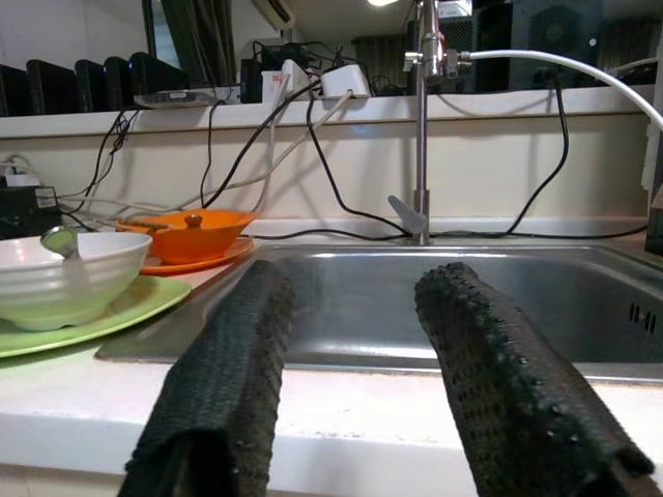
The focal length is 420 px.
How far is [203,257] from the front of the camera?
56.5 centimetres

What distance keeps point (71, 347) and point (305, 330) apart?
370 millimetres

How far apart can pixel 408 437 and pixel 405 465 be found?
0.014 m

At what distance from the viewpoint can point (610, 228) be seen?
2.171 feet

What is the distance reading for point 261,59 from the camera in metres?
0.758

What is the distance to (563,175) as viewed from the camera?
0.671 metres

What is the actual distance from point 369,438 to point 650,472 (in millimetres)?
174

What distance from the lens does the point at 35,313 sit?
32.3 cm

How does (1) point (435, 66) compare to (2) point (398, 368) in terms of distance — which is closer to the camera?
(2) point (398, 368)

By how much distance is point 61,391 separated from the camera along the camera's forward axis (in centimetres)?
26.4

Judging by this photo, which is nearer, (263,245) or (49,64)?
(263,245)

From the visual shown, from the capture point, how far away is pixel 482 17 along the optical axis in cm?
72.5

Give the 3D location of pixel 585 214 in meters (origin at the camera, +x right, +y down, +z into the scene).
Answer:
(0.421, -0.051, 0.680)

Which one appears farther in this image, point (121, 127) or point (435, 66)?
point (121, 127)

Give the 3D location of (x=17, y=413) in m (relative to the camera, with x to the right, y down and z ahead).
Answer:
(-0.185, 0.099, 0.245)

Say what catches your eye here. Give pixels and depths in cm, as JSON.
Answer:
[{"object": "tap", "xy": [420, 115], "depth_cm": 63.0}]

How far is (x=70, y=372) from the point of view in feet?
0.939
